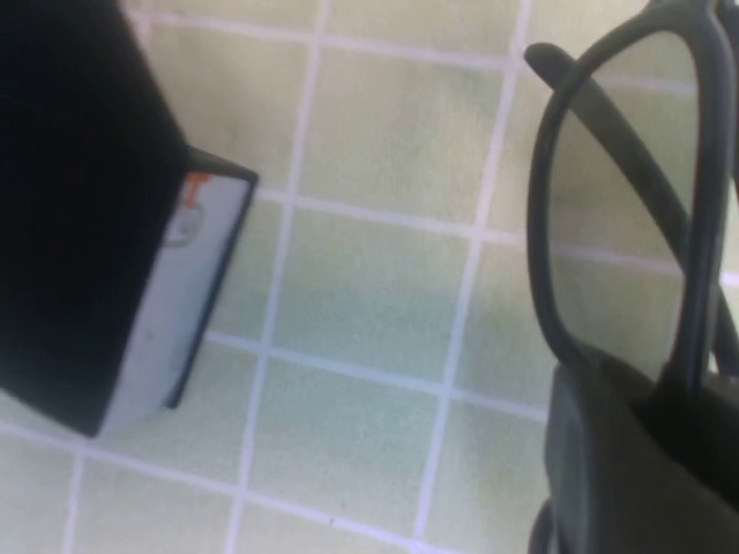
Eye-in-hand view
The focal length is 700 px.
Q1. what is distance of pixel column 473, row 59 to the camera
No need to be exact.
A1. 176 millimetres

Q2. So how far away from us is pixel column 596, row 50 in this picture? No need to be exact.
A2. 166 millimetres

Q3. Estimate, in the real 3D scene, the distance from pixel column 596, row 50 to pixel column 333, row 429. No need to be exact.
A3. 115 millimetres

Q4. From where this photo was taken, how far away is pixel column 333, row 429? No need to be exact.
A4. 189 millimetres

